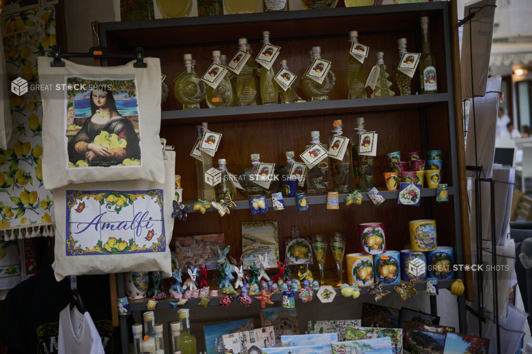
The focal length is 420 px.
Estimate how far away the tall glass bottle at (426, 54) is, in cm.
188.1
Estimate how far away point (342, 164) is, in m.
1.910
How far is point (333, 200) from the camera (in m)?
1.775
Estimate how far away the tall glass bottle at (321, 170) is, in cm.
188.5
